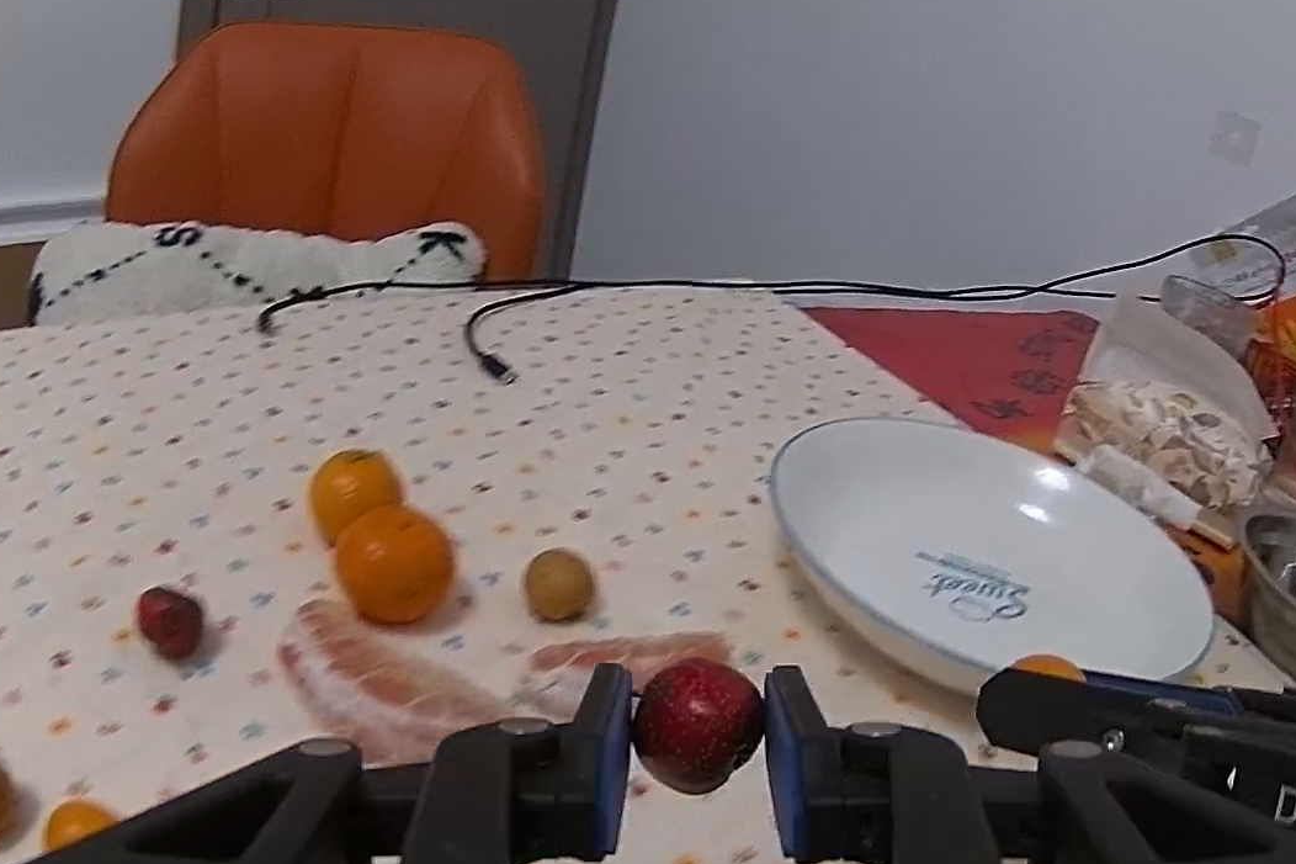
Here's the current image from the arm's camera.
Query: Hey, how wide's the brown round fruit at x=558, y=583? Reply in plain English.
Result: For the brown round fruit at x=558, y=583, the width is 2.8 cm.
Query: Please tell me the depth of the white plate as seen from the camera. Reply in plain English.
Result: From the lens, the white plate is about 42.2 cm away.
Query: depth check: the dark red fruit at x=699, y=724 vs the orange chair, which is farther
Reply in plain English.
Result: Checking the dark red fruit at x=699, y=724 against the orange chair, the farther from the camera turns out to be the orange chair.
